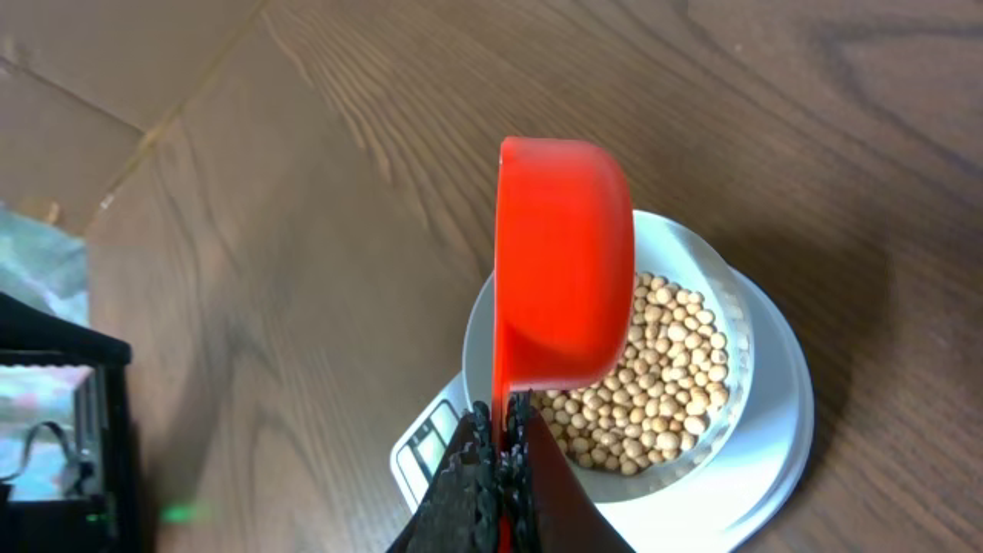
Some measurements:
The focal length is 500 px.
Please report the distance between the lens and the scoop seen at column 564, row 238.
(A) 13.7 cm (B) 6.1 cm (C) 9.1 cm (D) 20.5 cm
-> C
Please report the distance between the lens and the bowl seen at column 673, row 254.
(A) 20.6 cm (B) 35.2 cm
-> A
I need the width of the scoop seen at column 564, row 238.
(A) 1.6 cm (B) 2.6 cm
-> B
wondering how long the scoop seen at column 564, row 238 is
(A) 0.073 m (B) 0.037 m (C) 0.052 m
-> C
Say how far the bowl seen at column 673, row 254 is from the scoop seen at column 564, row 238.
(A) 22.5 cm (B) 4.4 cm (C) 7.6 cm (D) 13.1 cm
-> D
